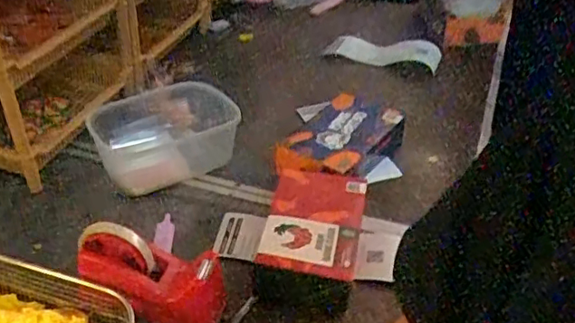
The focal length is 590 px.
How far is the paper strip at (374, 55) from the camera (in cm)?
109.0
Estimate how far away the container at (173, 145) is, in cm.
87.8
